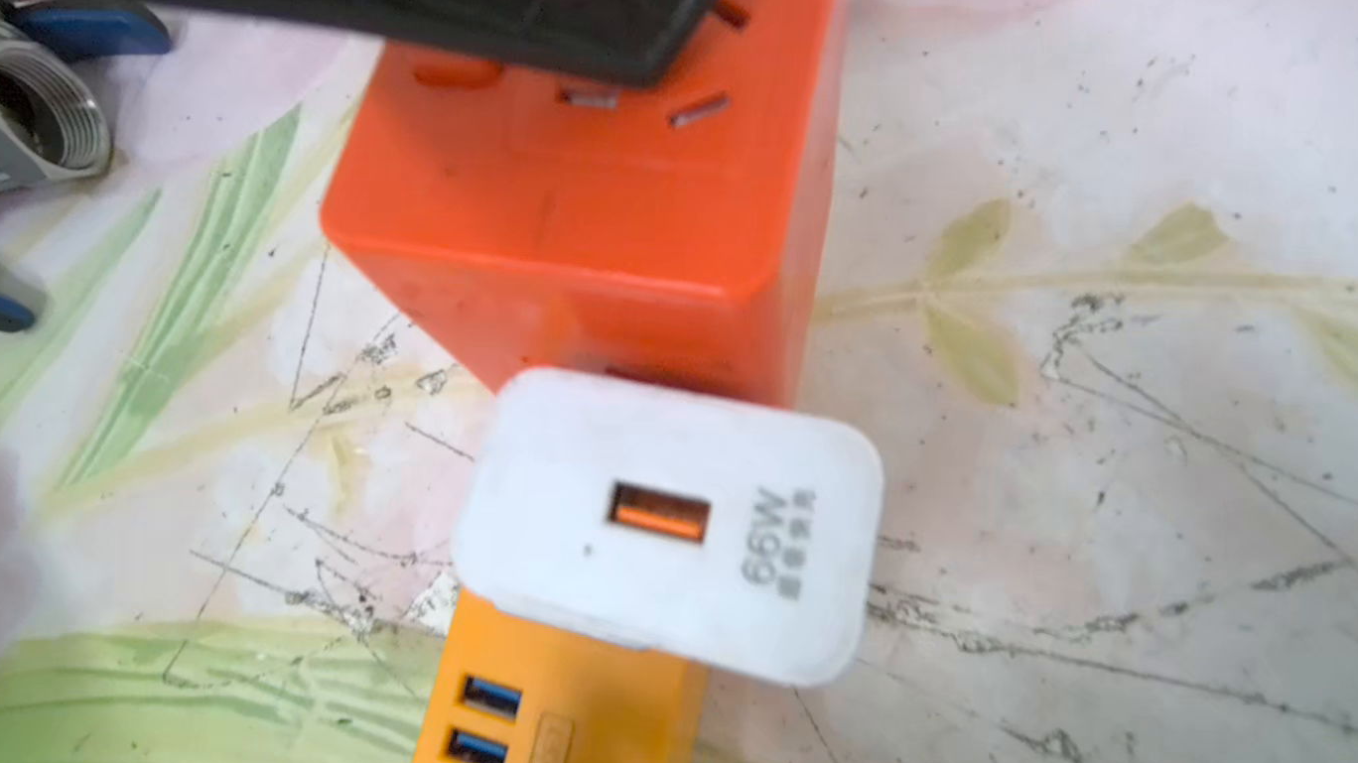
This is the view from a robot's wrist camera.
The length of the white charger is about five centimetres.
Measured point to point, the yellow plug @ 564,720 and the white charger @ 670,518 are five centimetres apart.
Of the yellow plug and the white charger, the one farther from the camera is the yellow plug.
